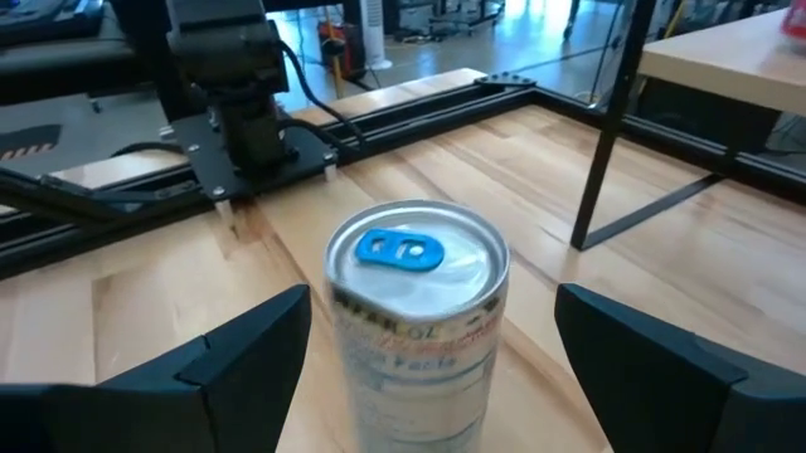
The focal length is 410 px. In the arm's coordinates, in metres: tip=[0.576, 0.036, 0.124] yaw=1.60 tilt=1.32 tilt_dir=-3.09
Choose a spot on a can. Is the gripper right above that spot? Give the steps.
Can: pixel (416, 256)
Going straight down, the gripper lands at: (439, 299)
Error right in the image ~ -0.006 m
Error up in the image ~ 0.012 m
Image right, in the arm's axes = (cos(yaw), sin(yaw)) = (cos(1.60), sin(1.60)) = (-0.029, 1.000)
Image up, in the arm's axes = (-sin(yaw), cos(yaw)) = (-1.000, -0.029)
Move = error right * image right + error up * image up = -0.006 * (-0.029, 1.000) + 0.012 * (-1.000, -0.029) = (-0.012, -0.006) m
Target = tip + move = (0.576, 0.036) + (-0.012, -0.006) = (0.564, 0.030) m
Distance to move = sqrt((-0.012)**2 + (-0.006)**2) = 0.013 m
Lined up (within 0.02 m)? 0.013 < 0.02, so yes
